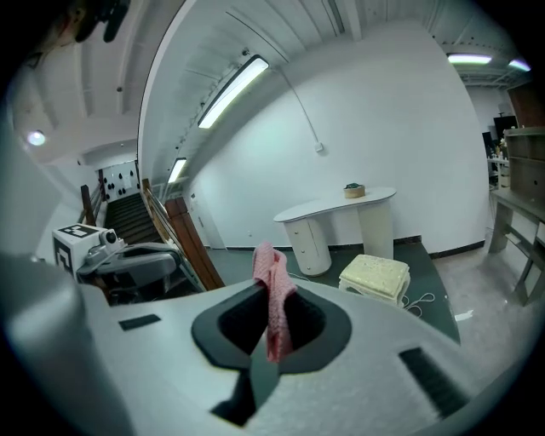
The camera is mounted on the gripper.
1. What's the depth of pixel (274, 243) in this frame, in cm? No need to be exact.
The depth is 224 centimetres.
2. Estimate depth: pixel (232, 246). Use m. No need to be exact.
The camera is 3.12 metres from pixel (232, 246).
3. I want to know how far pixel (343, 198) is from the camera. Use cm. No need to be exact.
Depth: 111 centimetres.
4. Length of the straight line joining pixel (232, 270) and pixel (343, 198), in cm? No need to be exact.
Roughly 210 centimetres.
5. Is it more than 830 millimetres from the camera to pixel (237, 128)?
yes
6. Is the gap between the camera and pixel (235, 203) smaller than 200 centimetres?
no
